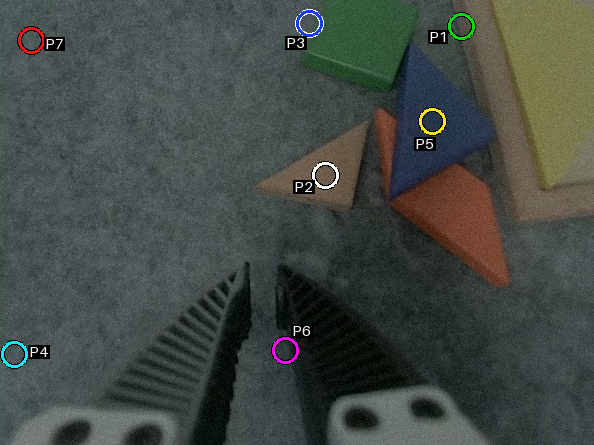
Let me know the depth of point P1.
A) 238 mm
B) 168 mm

B

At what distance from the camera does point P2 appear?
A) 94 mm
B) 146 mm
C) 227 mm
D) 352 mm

B

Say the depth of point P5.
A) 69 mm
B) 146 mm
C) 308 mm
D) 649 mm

B

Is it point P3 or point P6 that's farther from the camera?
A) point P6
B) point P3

B

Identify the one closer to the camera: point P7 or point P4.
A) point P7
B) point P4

B

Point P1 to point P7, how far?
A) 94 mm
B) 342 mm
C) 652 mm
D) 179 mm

D

